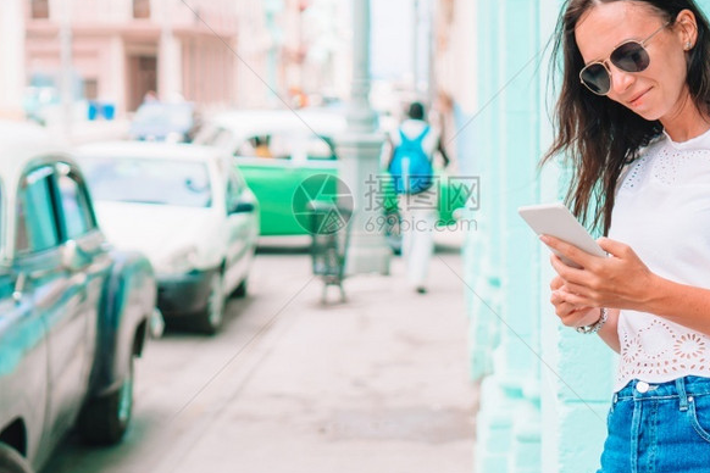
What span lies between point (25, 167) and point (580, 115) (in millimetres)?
3642

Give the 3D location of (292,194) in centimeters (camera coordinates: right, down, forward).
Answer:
(-75, -51, 1424)

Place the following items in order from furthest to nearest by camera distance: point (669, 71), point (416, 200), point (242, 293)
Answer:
point (242, 293), point (416, 200), point (669, 71)

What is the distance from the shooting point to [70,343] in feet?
17.1

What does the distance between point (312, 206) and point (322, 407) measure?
5.31 m

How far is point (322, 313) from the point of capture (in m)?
10.4

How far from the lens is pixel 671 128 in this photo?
2021 mm

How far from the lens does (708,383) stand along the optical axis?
1875 mm

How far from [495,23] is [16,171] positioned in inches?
126

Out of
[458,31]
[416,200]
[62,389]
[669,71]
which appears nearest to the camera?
[669,71]

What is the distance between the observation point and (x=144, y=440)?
6.53 meters

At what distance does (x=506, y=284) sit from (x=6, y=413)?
90.4 inches

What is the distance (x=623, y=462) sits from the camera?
1.97 metres

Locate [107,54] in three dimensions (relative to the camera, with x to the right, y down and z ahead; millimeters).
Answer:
(-13127, -9699, 63235)

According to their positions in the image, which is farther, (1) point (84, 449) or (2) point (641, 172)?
(1) point (84, 449)

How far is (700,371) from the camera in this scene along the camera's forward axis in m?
1.89

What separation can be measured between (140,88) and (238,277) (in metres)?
58.1

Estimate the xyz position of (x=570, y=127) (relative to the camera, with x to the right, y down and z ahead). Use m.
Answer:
(0.40, -0.20, 2.17)

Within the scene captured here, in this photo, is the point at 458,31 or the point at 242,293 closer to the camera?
the point at 242,293

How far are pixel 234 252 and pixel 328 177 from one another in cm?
297

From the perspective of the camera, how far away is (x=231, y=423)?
6.82 m

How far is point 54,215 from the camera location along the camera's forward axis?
5.60 metres

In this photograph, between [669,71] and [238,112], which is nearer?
[669,71]
